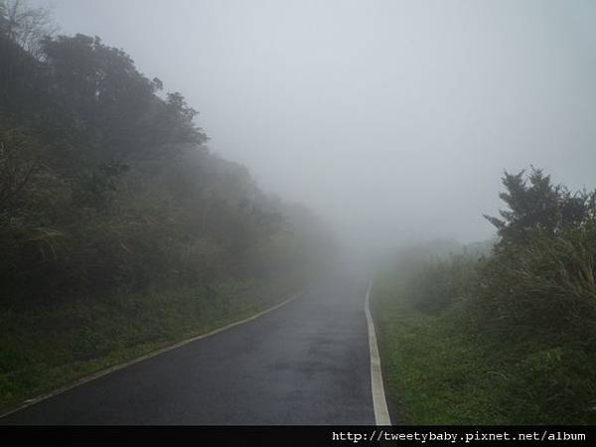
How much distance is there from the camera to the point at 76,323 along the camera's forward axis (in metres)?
9.09

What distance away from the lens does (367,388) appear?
611 cm

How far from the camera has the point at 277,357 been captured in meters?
8.24

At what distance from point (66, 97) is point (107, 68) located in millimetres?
3042

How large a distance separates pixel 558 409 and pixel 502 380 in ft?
3.81

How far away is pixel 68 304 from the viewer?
9.38 metres

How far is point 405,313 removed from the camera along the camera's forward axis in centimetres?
1521

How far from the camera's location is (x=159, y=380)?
6391 millimetres

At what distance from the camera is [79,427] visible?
4.46 m

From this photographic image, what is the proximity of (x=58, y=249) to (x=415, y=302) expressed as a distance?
1402 cm

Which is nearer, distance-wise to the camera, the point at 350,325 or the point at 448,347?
the point at 448,347

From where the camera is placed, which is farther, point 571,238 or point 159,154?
point 159,154

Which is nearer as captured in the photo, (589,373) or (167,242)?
(589,373)

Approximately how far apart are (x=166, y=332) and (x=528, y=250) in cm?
939

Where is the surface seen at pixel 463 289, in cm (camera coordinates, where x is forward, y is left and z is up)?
(1234, -536, -214)

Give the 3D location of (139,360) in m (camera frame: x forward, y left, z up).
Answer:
(7.91, 3.29, -2.84)

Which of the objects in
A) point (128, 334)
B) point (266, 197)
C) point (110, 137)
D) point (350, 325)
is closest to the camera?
point (128, 334)

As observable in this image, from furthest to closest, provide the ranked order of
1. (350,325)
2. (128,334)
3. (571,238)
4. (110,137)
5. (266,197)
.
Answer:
(266,197), (110,137), (350,325), (128,334), (571,238)

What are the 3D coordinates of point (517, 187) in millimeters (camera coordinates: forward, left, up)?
(18641, -10718, 1774)

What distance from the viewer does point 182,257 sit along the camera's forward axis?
13.9 metres

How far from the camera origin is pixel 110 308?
10.3 meters

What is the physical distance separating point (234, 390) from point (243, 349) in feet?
10.3

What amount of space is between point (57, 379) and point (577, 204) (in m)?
17.5
